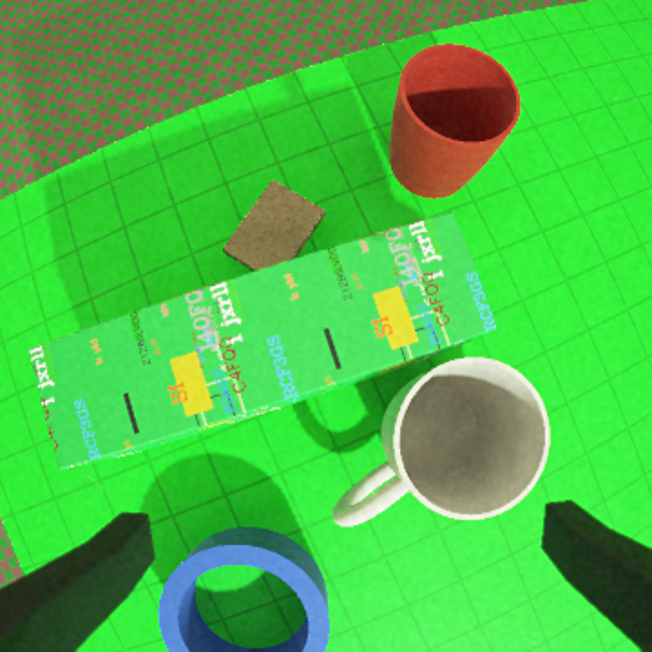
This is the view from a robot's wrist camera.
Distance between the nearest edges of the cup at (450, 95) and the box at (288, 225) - 2.2 inches
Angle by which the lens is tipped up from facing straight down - 9 degrees
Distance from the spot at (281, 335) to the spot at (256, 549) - 5.1 inches
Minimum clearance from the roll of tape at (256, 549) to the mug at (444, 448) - 1.4 inches
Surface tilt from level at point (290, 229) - 0 degrees
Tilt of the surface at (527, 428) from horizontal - 89 degrees
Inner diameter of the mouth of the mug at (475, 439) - 2.8 inches
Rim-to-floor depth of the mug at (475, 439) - 3.7 inches
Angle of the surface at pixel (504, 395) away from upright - 2 degrees
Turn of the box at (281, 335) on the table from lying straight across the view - 18 degrees
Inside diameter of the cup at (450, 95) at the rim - 2.6 inches
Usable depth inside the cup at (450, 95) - 3.4 inches
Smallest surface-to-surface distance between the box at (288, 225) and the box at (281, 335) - 0.7 inches
